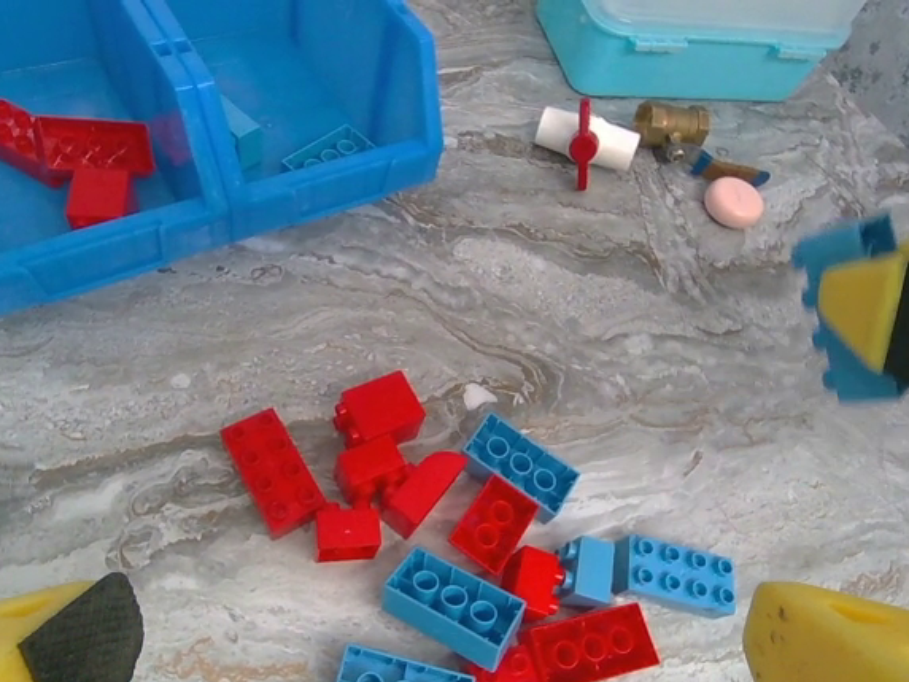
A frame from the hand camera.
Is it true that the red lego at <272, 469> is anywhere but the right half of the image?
yes
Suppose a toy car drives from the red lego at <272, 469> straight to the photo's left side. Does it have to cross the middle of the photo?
no
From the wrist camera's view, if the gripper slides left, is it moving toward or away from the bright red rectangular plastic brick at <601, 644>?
away from
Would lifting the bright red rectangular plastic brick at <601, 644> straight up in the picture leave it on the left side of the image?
no
